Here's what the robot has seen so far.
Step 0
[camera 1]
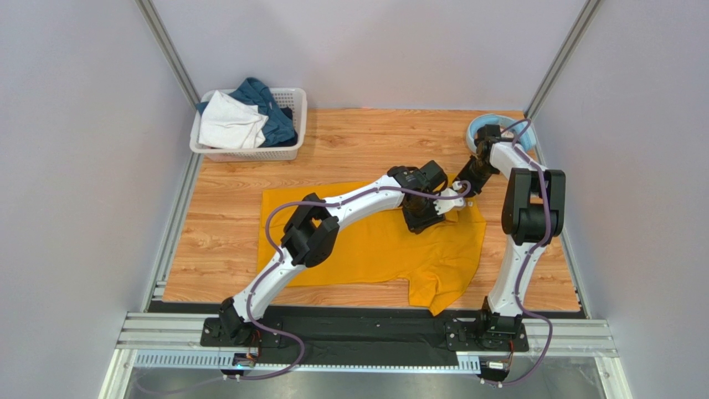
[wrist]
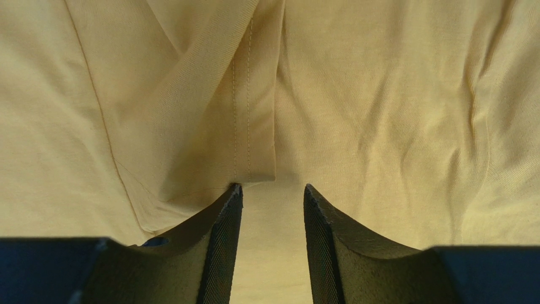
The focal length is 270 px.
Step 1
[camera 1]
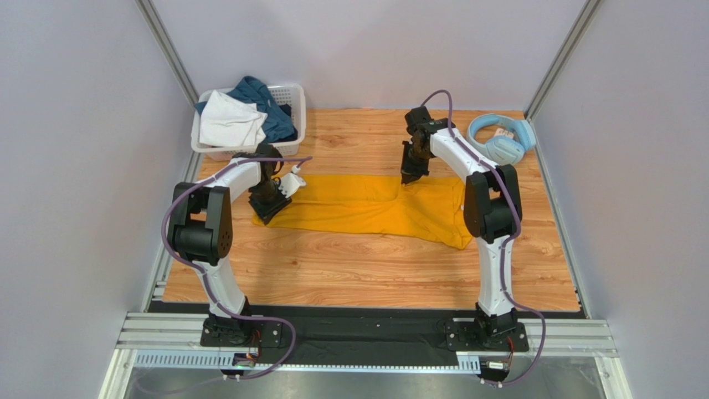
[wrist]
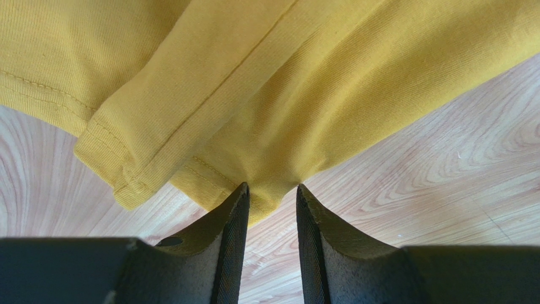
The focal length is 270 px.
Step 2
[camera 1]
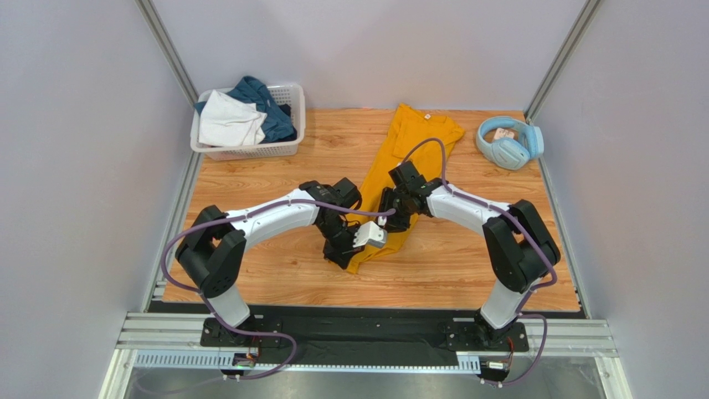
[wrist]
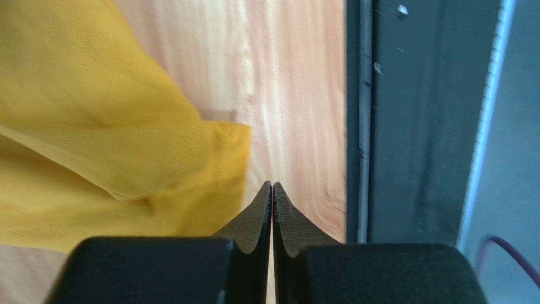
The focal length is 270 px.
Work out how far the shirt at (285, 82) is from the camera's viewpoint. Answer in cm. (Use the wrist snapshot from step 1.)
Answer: That's 10.9 centimeters.
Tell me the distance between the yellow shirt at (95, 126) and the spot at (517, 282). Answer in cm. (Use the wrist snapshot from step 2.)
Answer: I get 55.0 centimeters.
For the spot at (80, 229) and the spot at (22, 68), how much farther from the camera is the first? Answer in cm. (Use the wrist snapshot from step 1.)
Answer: The spot at (80, 229) sits 11.1 centimeters further back.
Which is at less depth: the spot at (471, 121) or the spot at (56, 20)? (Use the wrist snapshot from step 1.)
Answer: The spot at (56, 20).
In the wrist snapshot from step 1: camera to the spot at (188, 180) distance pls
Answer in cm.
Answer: Estimated at 14.3 centimeters.
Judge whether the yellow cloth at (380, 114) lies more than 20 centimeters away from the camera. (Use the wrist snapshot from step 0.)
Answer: No.
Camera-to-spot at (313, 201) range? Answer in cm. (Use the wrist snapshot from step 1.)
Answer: Approximately 11.6 centimeters.
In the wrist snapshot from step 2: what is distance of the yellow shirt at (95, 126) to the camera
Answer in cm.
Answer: 14.9 centimeters.
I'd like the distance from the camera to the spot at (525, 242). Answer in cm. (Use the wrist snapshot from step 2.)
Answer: It's about 36.4 centimeters away.
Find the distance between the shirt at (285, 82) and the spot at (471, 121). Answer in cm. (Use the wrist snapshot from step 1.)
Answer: roughly 8.9 centimeters
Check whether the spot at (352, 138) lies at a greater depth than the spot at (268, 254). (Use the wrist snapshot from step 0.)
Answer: No.
